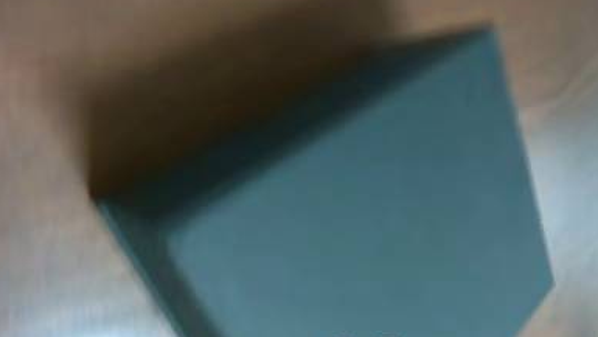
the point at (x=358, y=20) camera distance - 319 mm.
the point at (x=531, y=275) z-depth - 297 mm.
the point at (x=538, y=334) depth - 472 mm.
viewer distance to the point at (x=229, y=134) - 272 mm.
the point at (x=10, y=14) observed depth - 217 mm.
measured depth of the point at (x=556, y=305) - 489 mm.
